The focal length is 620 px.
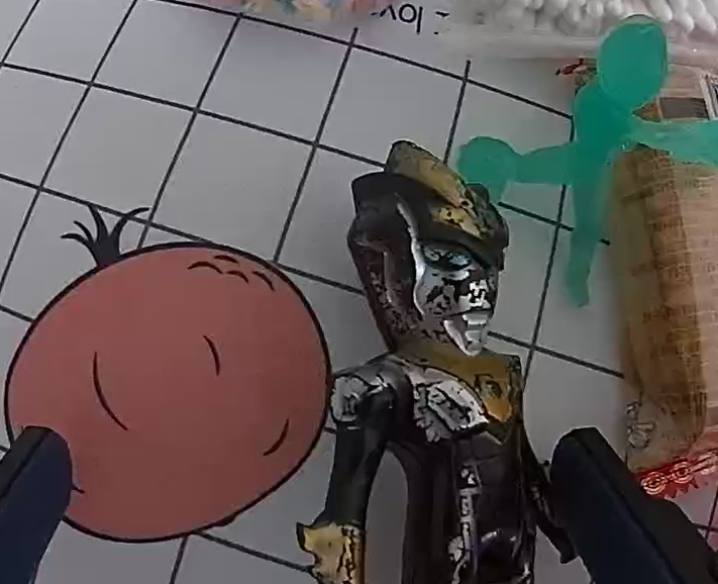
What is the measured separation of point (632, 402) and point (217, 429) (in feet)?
0.294

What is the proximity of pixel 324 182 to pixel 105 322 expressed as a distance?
0.186ft

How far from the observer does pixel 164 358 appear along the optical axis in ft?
0.406

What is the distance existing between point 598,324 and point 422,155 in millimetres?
58

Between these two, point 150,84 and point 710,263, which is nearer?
point 710,263

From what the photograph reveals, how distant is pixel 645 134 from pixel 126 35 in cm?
12.3

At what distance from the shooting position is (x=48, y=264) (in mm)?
126

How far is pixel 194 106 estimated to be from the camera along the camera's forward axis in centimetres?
13.7

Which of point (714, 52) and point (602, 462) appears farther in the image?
point (714, 52)

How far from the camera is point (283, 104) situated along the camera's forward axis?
138mm

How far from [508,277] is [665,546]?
0.071 metres

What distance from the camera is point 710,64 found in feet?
0.417

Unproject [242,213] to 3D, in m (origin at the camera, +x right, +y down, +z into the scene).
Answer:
(-0.025, -0.017, 0.132)

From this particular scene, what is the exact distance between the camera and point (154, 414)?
121mm

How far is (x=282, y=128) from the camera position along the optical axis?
0.137 meters

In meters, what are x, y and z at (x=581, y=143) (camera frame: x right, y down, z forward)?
(0.045, -0.029, 0.116)

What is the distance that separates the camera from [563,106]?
0.145m

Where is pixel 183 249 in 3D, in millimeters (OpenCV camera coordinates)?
(-38, -9, 129)

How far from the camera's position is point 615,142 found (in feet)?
0.372

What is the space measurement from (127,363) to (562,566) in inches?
4.07

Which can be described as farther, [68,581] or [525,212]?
[525,212]
